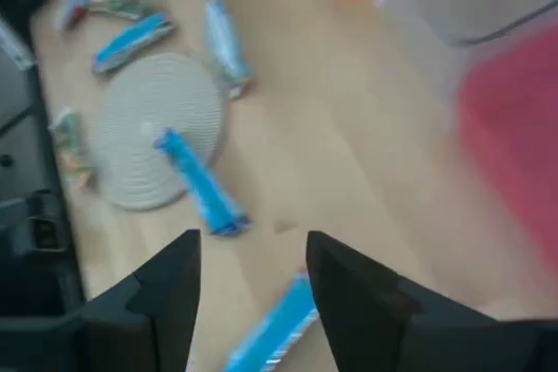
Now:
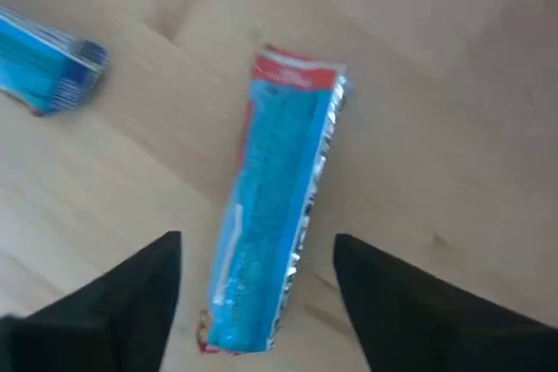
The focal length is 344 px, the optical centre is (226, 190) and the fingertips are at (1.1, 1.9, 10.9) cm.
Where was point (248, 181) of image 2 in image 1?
[269, 318]
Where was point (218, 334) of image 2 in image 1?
[226, 371]
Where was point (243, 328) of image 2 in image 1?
out of view
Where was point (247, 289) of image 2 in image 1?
[249, 357]
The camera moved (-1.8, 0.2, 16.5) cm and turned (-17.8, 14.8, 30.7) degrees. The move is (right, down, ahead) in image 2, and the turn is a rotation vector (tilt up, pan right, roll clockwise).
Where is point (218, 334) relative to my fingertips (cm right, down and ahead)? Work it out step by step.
In image 1: (226, 371)
Lens distortion: small
With the camera's turn undone = (226, 371) rotated by (17.8, -14.8, -30.7) degrees = (202, 255)
Shift in y = 255 - 334 = -79 px
Pixels from centre = 255 - 190 = 65 px
Depth = (focal length * move down - pixels from centre * move ahead) / shift = (344 * 0.2 - 65 * 16.5) / (-79) = (68.8 - 1072.5) / (-79) = -1003.7 / (-79) = 12.7 cm
Right of the camera = (x - centre x) * depth / focal length = (218 - 226) * 12.7 / 344 = -0.3 cm
Down from the camera = (y - centre y) * depth / focal length = (334 - 190) * 12.7 / 344 = 5.3 cm
Offset = (right, down, depth) - fingertips = (-0.3, 5.3, 12.7) - (1.1, 1.9, 10.9) = (-1.4, 3.4, 1.8) cm
Is that point where the fingertips would close? no
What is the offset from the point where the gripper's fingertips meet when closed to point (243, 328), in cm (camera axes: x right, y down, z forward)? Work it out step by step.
In image 1: out of view, so can't triangulate
Estimated depth ≈ 12.3 cm
Right of the camera = (x - centre x) * depth / focal length = (243 - 226) * 12.3 / 344 = 0.6 cm
Down from the camera = (y - centre y) * depth / focal length = (328 - 190) * 12.3 / 344 = 4.9 cm
Offset = (right, down, depth) - fingertips = (0.6, 4.9, 12.3) - (1.1, 1.9, 10.9) = (-0.5, 3.0, 1.4) cm
Is that point where the fingertips would close? no
